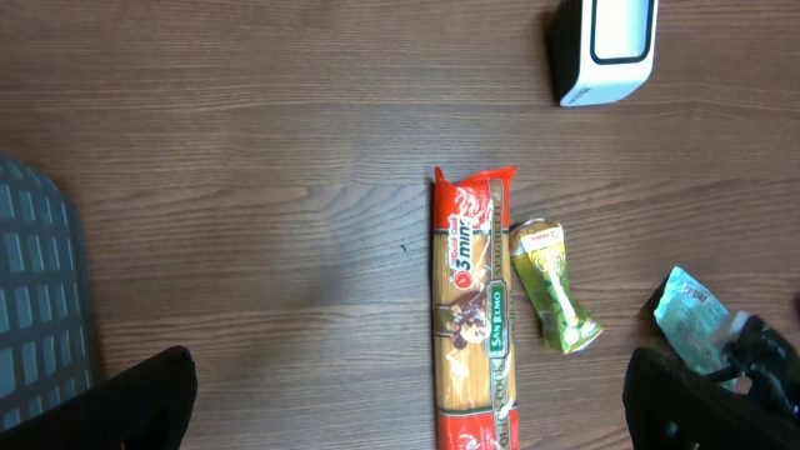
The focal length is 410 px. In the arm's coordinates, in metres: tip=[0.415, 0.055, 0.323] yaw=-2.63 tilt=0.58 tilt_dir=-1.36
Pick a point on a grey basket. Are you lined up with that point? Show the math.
Grey basket: at (48, 335)
Spot straight below the gripper: (337, 289)
Gap right in the picture ≈ -0.209 m
Gap up in the picture ≈ -0.028 m
Picture right, in the arm's axes = (cos(yaw), sin(yaw)) = (cos(-2.63), sin(-2.63)) = (-0.872, -0.490)
Picture up, in the arm's axes = (-sin(yaw), cos(yaw)) = (0.490, -0.872)
Move = gap right × picture right + gap up × picture up = -0.209 × (-0.872, -0.490) + (-0.028) × (0.490, -0.872) = (0.169, 0.127) m
Target = tip + move = (0.415, 0.055) + (0.169, 0.127) = (0.584, 0.182) m
Distance to move = √(0.169² + 0.127²) = 0.211 m
Lined up (within 0.02 m)? 0.211 ≥ 0.02, so no
